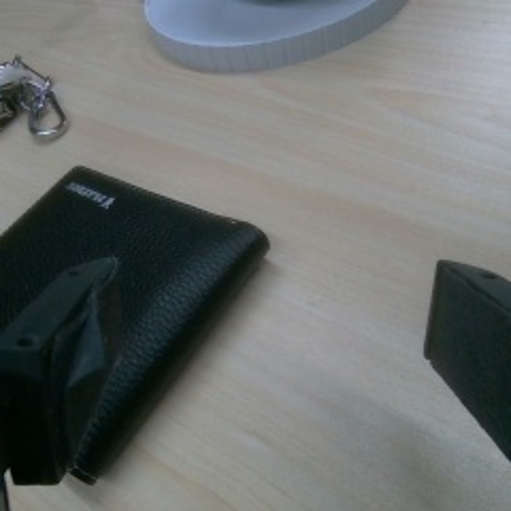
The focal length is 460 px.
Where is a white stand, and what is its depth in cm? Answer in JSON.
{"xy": [213, 35], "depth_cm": 25.2}
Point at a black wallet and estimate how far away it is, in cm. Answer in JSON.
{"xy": [190, 252], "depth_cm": 17.0}
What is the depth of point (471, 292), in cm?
8.4
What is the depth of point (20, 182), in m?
0.24
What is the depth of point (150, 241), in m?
0.18
